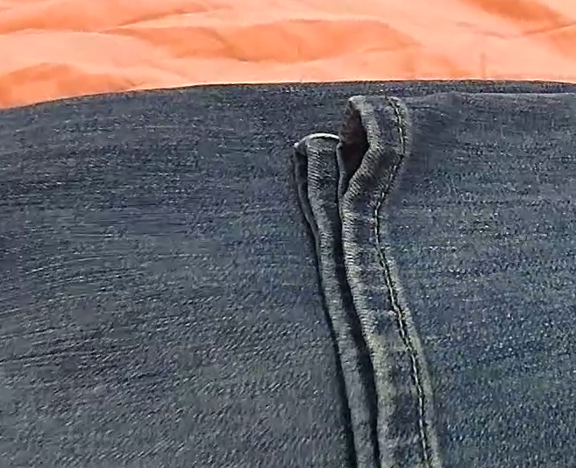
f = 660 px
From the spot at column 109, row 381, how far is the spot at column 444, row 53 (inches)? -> 7.8 in
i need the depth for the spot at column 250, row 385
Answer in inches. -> 6.3 in
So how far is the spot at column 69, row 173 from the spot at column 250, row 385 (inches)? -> 3.6 in
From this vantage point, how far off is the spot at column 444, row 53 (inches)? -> 10.8 in
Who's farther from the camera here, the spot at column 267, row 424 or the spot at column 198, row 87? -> The spot at column 198, row 87
